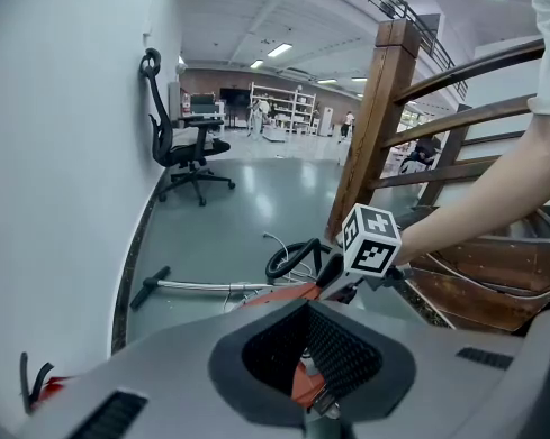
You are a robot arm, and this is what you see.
Question: What's the range from the camera to the spot at column 197, row 222? Measure in cm. Leave out the unit.
Answer: 121.0

Question: The spot at column 210, row 300 and the spot at column 276, row 101: how much farther off is the second one? Measure in cm. Leave out the unit.
Answer: 436.4

Question: i need the depth for the spot at column 277, row 247
Measure in cm. Leave out the unit.
Answer: 105.6

Question: How far into the scene is the spot at column 435, row 88, counting from the camera? Measure in cm. Leave out the unit.
Answer: 37.6

Question: How far away does the spot at column 221, row 228 sit from the point where this was shot? Measure in cm. Leave out the unit.
Answer: 117.3

